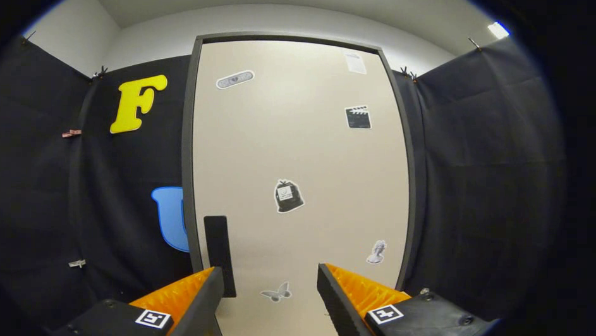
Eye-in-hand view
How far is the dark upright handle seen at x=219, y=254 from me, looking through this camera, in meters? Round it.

0.25m.

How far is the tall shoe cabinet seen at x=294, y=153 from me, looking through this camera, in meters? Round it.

0.28m.

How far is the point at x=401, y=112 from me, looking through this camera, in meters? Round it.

0.33m.

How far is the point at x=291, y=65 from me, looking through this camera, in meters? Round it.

0.30m.

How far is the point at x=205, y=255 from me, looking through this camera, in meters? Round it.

0.24m.

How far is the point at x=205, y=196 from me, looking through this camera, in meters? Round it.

0.25m.

